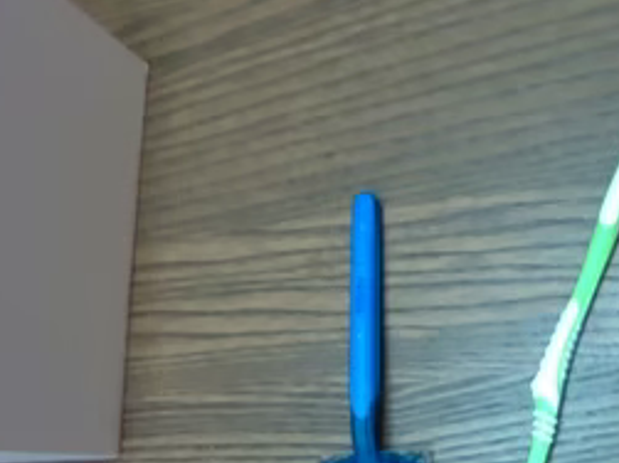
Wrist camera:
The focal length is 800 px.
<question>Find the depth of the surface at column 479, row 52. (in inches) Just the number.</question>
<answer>13.3</answer>
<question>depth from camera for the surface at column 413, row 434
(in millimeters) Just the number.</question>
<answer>300</answer>
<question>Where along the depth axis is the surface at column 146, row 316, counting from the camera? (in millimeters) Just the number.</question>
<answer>362</answer>
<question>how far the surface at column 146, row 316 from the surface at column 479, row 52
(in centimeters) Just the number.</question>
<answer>18.4</answer>
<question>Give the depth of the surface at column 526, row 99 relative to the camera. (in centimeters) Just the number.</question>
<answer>32.3</answer>
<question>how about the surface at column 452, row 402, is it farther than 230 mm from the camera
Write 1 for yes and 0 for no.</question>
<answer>1</answer>
